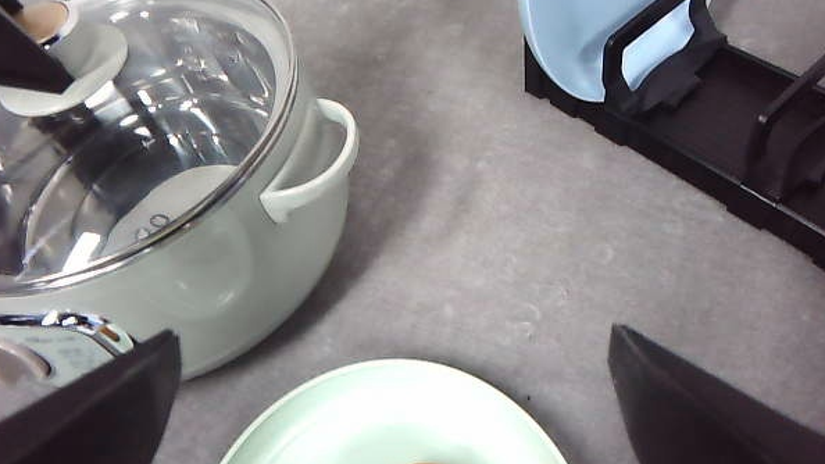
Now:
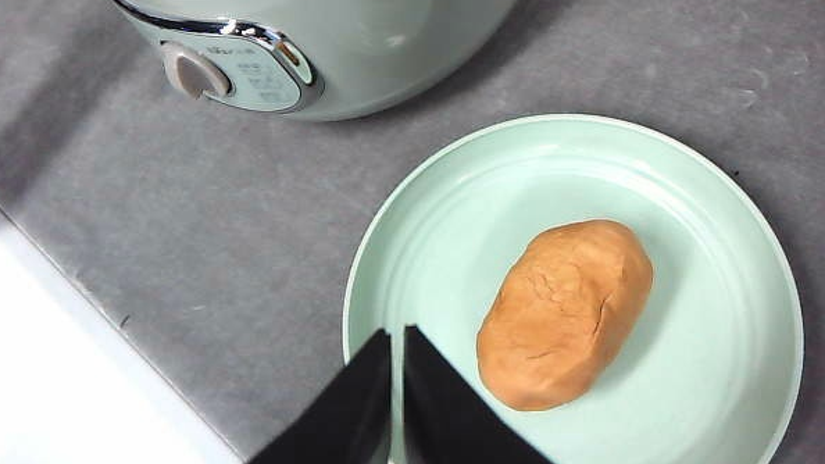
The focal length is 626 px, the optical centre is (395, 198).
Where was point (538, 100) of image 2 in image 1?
[358, 344]
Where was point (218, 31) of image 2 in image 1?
[38, 322]
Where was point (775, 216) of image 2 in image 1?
[565, 434]
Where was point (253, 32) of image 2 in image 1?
[74, 321]
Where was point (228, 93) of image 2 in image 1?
[47, 376]
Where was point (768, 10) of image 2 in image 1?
[530, 254]
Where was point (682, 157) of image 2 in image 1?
[481, 391]
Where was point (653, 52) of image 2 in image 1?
[449, 294]
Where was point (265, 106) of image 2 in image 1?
hidden
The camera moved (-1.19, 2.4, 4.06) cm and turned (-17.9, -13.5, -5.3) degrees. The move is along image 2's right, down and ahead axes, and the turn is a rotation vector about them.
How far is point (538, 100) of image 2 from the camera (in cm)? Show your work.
Match in image 1: (358, 344)
Lens distortion: small
Without the rotation = (358, 344) rotated by (17.9, 13.5, 5.3) degrees = (503, 149)
Disparity in y = 149 - 100 = 49 px
Pixels from centre = 149 - 198 = -49 px
Depth = (focal length * move down - pixels from centre * move ahead) / disparity = (626 * 2.4 - (-49) * 4.06) / 49 = (1502.4 - (-198.94)) / 49 = 1701.34 / 49 = 34.7 cm
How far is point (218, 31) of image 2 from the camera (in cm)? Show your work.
Match in image 1: (38, 322)
Lens distortion: small
Without the rotation = (38, 322) rotated by (17.9, 13.5, 5.3) degrees = (215, 98)
Disparity in y = 98 - 31 = 67 px
Pixels from centre = 98 - 198 = -100 px
Depth = (focal length * move down - pixels from centre * move ahead) / disparity = (626 * 2.4 - (-100) * 4.06) / 67 = (1502.4 - (-406)) / 67 = 1908.4 / 67 = 28.5 cm
